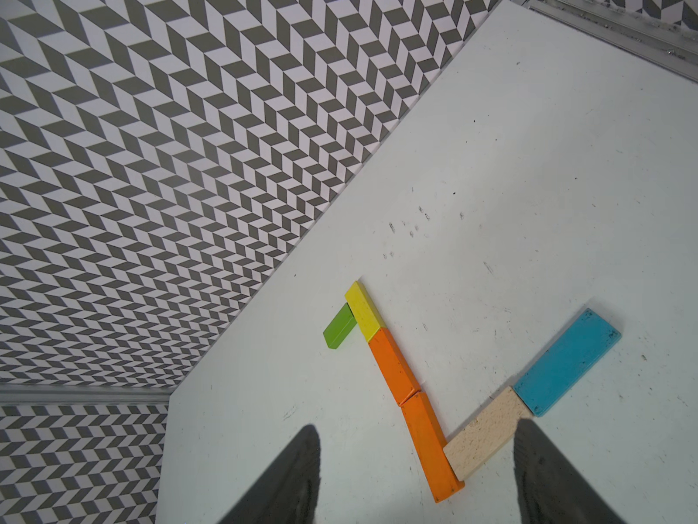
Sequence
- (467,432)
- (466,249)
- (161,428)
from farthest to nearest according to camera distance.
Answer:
(161,428) > (466,249) > (467,432)

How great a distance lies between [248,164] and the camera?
0.470 metres

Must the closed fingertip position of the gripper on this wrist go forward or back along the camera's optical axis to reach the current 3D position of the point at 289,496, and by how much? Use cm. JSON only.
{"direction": "back", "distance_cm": 2.0}

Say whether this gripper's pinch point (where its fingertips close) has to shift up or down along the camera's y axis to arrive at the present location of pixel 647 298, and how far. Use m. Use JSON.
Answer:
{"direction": "up", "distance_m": 0.028}

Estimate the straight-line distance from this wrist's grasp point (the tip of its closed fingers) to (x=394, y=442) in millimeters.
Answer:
243

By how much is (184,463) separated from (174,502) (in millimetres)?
60

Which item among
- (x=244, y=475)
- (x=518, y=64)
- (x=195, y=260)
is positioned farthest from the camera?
(x=195, y=260)

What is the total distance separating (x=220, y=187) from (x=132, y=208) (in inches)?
4.74

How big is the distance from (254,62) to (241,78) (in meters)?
0.026

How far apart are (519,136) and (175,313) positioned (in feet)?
2.180

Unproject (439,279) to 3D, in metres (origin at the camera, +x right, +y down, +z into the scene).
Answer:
(0.104, 0.019, 0.319)

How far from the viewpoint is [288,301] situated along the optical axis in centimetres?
53.0

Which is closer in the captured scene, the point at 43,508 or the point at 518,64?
the point at 518,64

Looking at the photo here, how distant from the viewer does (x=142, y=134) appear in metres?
0.414

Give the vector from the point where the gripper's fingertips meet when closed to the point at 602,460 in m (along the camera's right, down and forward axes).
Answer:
(0.159, 0.077, 0.088)

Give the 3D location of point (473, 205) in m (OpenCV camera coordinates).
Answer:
(0.143, -0.060, 0.317)

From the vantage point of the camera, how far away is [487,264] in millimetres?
283

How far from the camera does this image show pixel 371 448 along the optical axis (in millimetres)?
315

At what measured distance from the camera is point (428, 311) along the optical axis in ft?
1.040

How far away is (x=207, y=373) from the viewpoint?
67.8 centimetres

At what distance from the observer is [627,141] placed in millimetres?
228

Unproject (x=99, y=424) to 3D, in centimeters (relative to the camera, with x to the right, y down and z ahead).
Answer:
(-54.2, 33.5, 72.5)

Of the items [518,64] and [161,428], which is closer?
[518,64]

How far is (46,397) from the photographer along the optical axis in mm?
683

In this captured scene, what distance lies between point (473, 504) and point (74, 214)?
0.584m

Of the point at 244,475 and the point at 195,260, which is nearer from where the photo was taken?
the point at 244,475

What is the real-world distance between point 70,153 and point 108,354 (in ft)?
1.375
